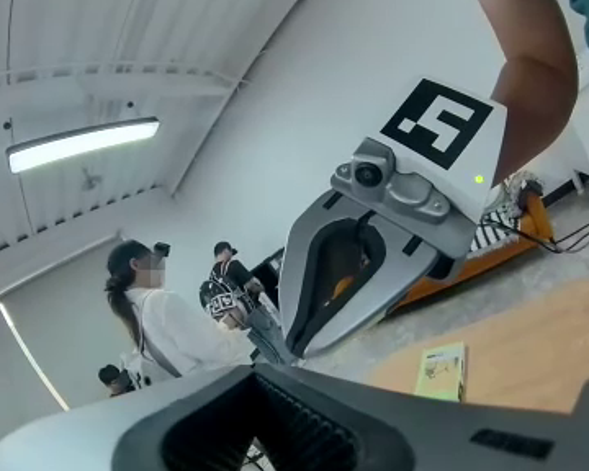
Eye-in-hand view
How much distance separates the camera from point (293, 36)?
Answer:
190.6 cm
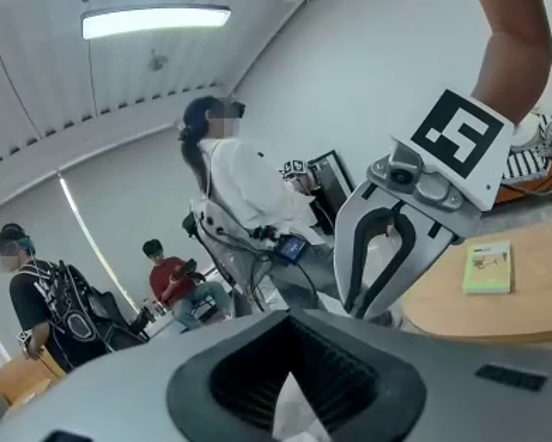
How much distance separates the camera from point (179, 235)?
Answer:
259.5 cm
